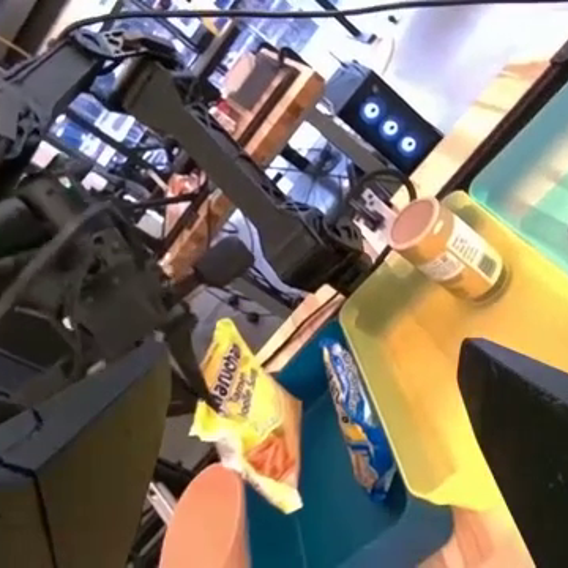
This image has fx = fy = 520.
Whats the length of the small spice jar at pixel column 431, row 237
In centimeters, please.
12.0 cm.
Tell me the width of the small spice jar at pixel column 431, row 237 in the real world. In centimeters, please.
5.7 cm.
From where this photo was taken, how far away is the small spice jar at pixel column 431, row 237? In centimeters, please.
44.6 cm.
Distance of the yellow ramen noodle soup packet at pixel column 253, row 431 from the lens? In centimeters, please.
38.7 cm.
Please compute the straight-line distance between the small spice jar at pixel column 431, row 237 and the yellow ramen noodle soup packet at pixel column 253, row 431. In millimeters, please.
222 mm.
